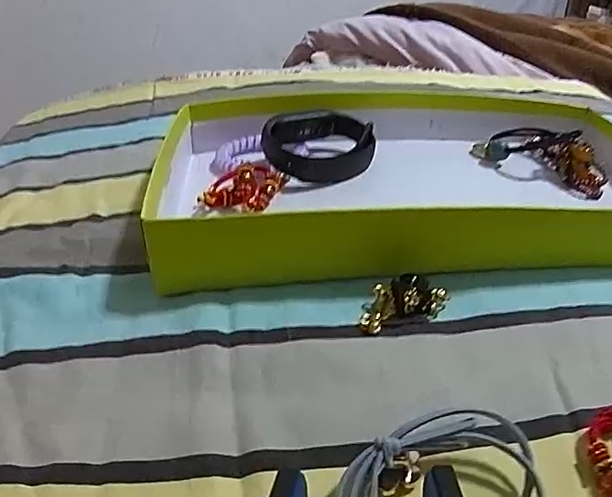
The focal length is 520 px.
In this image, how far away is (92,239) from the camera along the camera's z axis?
24.3cm

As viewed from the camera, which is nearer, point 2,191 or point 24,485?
point 24,485

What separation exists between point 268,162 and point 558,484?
0.225 metres

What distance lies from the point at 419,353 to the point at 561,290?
0.255 ft

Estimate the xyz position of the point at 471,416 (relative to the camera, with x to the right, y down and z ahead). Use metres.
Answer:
(0.051, 0.051, 0.148)

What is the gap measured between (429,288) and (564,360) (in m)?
0.058

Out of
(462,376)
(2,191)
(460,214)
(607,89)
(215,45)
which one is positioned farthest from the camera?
(215,45)

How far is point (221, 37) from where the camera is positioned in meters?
1.326

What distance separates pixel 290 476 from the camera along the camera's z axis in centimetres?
10.8

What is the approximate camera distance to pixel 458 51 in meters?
0.635

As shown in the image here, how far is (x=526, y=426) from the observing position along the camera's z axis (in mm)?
147

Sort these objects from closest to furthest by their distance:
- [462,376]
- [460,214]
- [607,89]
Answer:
1. [462,376]
2. [460,214]
3. [607,89]

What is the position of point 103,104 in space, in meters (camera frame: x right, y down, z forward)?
(-0.182, -0.136, 0.433)

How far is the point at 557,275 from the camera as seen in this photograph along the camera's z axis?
212 millimetres

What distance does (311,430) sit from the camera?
14.9 cm

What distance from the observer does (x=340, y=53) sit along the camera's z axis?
2.436 feet

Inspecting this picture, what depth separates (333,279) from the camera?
20.8 centimetres

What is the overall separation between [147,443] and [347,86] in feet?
1.161

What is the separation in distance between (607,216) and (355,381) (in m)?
0.133

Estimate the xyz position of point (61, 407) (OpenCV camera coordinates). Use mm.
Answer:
(-85, 50, 157)

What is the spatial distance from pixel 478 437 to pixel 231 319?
9.8 centimetres

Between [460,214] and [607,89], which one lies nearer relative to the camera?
[460,214]

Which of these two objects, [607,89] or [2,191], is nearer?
[2,191]
